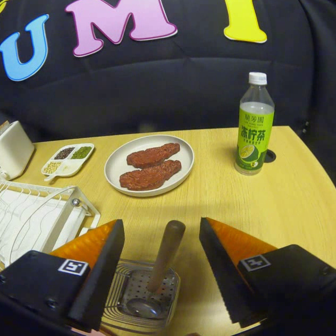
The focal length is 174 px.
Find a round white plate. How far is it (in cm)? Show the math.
Location: (118, 164)
Edge pixels: (106, 178), (193, 153)
Apparent span = sqrt((193 - 106)^2 + (178 - 153)^2) = 91 px
True span: about 19.2 cm
Distance = focal length * true span / apparent span = 174 * 19.2 / 91 = 36.7 cm
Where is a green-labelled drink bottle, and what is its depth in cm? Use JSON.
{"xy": [255, 126], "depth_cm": 24.1}
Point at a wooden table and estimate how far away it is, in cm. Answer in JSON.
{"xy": [285, 203], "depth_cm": 21.9}
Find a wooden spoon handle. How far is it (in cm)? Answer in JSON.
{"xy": [165, 253], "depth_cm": 10.4}
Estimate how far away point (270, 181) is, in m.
0.27
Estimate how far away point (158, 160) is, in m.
0.36
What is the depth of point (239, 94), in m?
0.50
